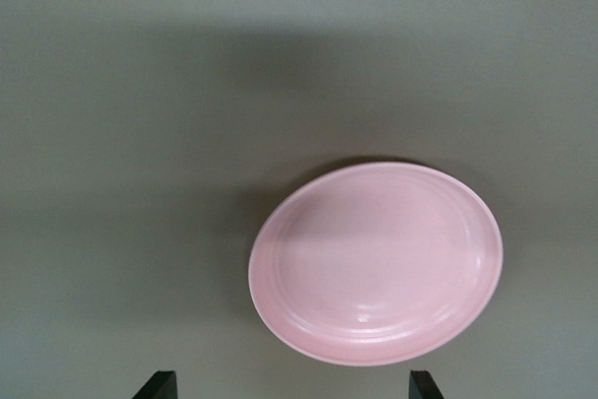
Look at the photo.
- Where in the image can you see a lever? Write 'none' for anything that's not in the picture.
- none
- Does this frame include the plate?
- yes
